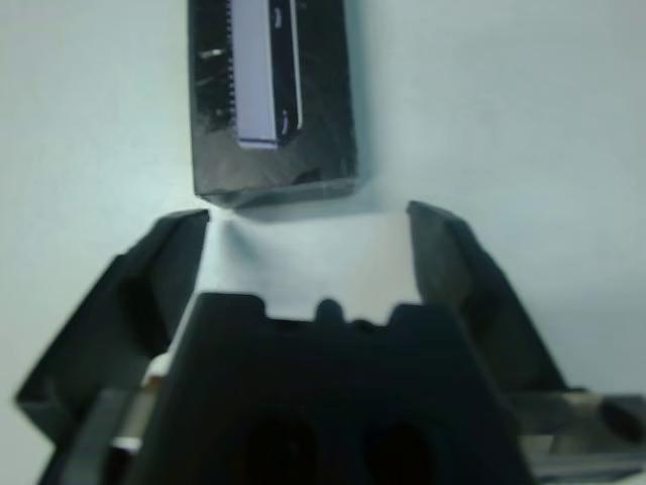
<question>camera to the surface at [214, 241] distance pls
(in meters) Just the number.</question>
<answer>0.125</answer>
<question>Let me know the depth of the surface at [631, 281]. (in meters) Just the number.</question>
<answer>0.105</answer>
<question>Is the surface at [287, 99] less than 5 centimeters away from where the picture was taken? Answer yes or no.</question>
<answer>No</answer>
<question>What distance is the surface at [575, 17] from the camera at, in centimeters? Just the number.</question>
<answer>11.2</answer>
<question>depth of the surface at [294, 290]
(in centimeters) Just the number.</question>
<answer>12.0</answer>
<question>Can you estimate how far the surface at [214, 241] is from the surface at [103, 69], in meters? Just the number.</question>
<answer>0.099</answer>
